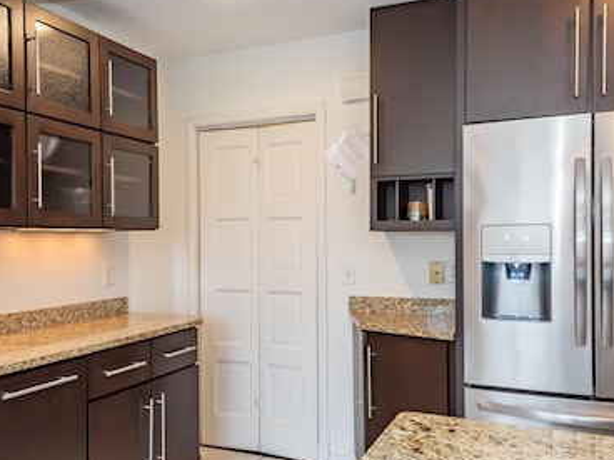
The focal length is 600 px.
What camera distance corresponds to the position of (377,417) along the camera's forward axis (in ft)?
9.21

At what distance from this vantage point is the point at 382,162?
3.02 metres

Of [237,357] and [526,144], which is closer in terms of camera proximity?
[526,144]

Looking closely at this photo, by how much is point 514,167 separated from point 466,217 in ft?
0.89

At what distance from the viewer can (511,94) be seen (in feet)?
8.21

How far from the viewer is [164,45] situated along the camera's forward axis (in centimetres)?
359

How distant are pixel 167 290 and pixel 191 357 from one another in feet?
2.95

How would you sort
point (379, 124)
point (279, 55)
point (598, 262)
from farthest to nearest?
point (279, 55) > point (379, 124) > point (598, 262)

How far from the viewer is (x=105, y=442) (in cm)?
243

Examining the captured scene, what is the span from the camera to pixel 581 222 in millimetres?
2359

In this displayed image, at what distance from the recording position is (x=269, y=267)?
3731 mm

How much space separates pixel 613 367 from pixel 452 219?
3.24ft

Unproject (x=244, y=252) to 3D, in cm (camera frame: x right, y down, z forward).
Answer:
(-41, 15, 380)

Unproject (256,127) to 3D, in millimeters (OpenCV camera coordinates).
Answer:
(-327, -648, 3762)

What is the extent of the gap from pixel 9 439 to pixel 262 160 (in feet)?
7.41

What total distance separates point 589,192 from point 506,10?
2.67 feet

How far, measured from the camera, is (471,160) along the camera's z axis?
254cm

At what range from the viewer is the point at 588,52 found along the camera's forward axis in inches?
95.0

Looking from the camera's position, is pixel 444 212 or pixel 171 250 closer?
pixel 444 212

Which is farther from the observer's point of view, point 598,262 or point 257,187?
point 257,187

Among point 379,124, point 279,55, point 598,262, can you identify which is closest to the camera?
point 598,262

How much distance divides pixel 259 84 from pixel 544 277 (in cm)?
206

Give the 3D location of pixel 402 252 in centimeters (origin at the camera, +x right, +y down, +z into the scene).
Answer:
(52, 12, 331)
